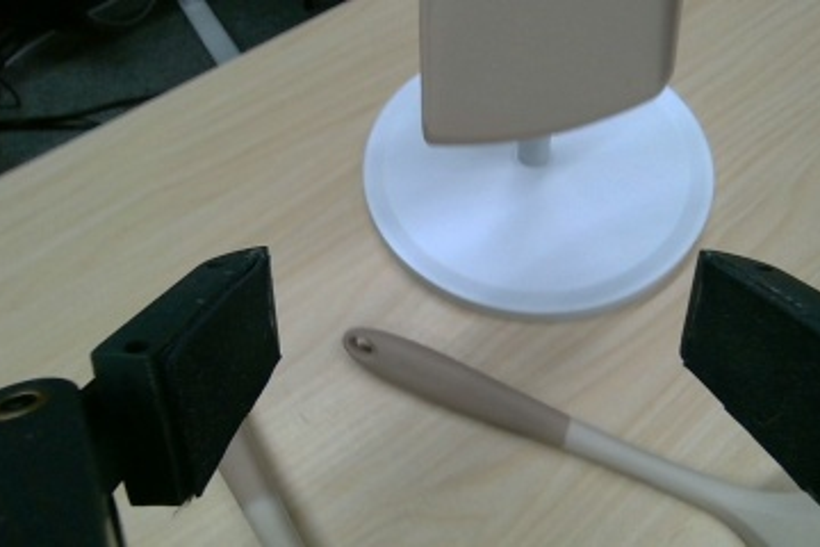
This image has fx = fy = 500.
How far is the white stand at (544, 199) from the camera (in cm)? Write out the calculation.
Physical size ≈ 19.7 cm
Endpoints: (366, 192), (709, 207)
Size in the image = √((709 - 366)² + (207 - 192)²) = 343 px
Depth = focal length × physical size / size in the image = 500 × 19.7 / 343 = 28.7 cm
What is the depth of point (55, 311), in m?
0.29
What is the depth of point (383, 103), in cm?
34.6
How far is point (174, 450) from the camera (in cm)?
6.7
